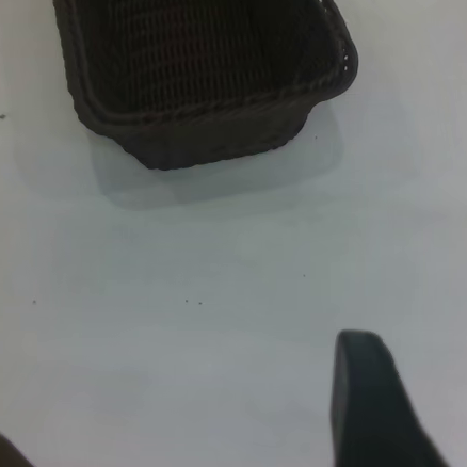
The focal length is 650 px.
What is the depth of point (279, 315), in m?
0.46
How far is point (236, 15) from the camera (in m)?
0.59
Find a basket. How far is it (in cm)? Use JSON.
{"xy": [202, 57], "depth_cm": 56.5}
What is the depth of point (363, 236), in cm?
48.9
